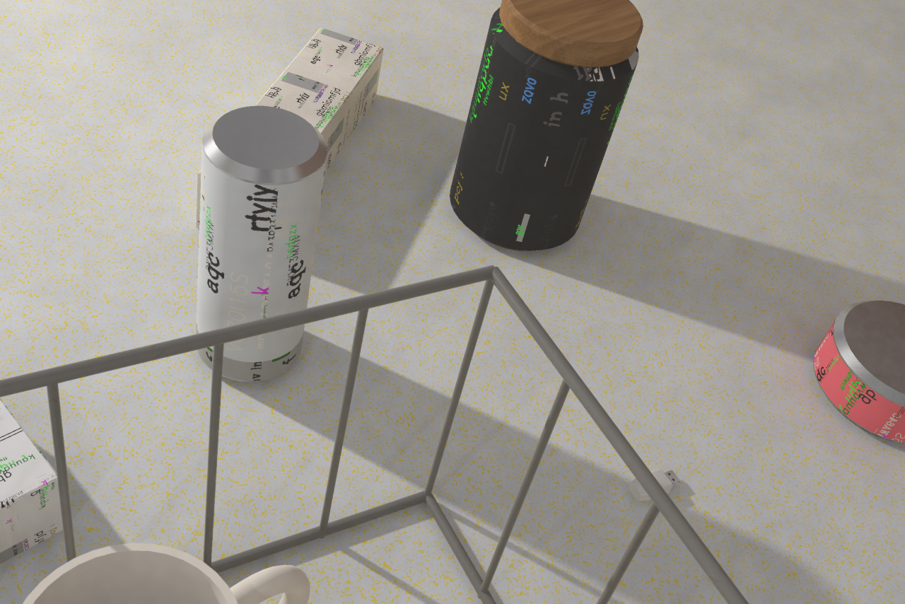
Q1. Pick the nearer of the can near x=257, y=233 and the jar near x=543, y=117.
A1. It looks like the can is nearer.

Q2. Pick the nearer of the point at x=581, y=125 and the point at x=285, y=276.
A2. It looks like the point at x=285, y=276 is nearer.

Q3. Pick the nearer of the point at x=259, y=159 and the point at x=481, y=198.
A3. It looks like the point at x=259, y=159 is nearer.

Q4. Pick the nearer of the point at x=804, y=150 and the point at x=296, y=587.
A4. It looks like the point at x=296, y=587 is nearer.

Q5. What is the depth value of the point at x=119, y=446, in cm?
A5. 48.6 centimetres from the camera.

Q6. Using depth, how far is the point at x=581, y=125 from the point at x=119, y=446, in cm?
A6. 28.8 centimetres

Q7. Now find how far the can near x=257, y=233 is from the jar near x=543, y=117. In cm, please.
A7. Just about 18.6 centimetres.

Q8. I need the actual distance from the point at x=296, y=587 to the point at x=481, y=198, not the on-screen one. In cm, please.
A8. Approximately 29.3 centimetres.

